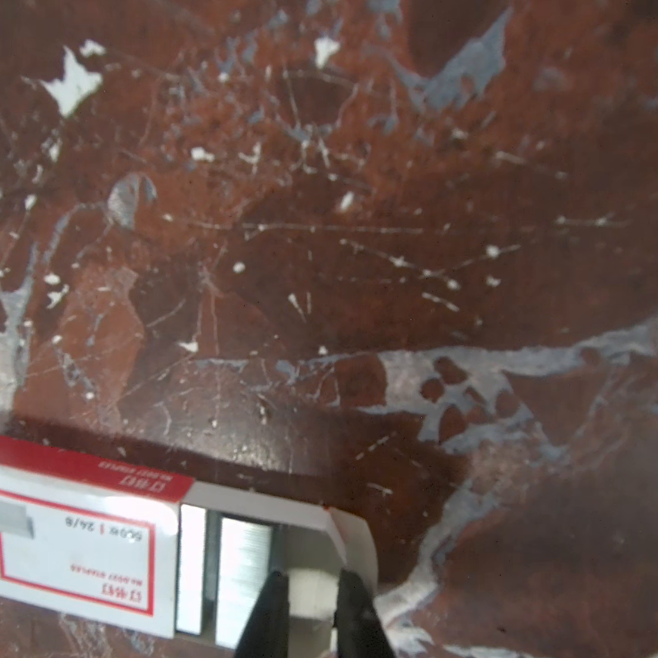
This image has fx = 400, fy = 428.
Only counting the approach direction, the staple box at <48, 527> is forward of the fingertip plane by one centimetre.
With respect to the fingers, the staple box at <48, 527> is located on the left.
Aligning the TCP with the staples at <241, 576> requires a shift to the left.
